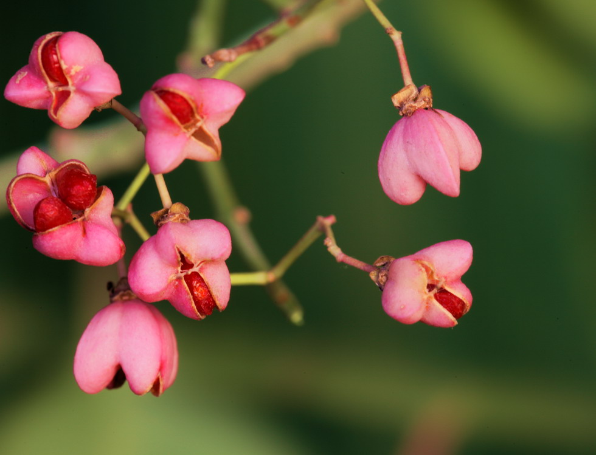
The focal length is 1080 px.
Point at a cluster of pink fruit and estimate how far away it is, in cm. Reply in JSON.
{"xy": [187, 239], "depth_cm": 12.0}
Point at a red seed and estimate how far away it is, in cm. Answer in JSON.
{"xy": [53, 62], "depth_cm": 12.2}
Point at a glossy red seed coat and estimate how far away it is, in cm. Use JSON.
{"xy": [197, 288], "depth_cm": 12.0}
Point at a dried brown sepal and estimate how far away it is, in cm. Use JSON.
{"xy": [412, 99], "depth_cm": 12.8}
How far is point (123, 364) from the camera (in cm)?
12.4
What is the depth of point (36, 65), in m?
0.122
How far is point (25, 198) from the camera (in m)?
0.121
